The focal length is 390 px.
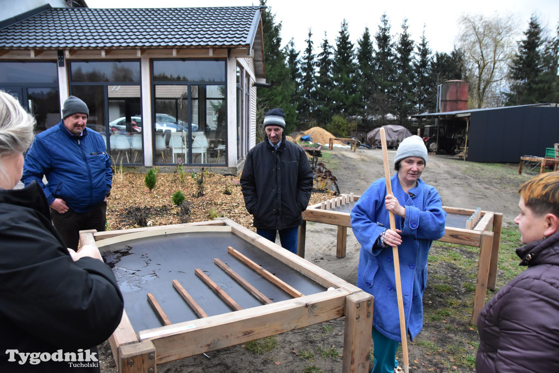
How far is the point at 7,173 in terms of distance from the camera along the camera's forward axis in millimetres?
1092

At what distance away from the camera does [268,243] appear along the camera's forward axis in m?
2.71

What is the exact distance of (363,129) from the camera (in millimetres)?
34125

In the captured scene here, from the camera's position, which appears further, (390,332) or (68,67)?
(68,67)

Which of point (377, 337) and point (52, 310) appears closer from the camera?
point (52, 310)

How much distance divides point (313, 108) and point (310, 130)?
12.3 meters

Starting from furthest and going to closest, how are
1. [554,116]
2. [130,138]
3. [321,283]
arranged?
1. [554,116]
2. [130,138]
3. [321,283]

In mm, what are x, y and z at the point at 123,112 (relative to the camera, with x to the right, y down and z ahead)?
(-4329, -2040, 10719)

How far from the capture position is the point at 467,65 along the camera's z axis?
34031mm

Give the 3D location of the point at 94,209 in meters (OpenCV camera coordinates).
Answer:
(-1.72, 0.22, 3.60)

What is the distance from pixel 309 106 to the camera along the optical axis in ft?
131

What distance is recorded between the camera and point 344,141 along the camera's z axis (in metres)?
28.3

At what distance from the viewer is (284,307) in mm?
1726

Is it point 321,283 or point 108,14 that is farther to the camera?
point 108,14

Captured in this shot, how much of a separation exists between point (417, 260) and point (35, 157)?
3.16m

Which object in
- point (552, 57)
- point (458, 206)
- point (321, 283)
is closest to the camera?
point (321, 283)

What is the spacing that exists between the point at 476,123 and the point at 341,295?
745 inches

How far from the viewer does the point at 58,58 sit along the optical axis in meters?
10.2

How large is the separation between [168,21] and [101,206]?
31.1ft

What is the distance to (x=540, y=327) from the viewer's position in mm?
1119

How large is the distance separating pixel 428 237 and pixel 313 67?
41894mm

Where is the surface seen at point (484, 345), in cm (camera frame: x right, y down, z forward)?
(70, 54, 132)

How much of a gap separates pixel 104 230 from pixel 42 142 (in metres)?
0.96
